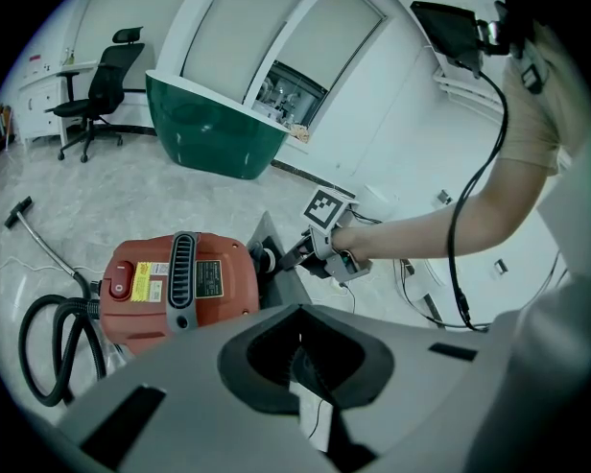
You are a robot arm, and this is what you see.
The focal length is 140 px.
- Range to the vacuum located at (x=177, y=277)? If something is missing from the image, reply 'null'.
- 14.7 centimeters.
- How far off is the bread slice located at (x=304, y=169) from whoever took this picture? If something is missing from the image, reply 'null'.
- null
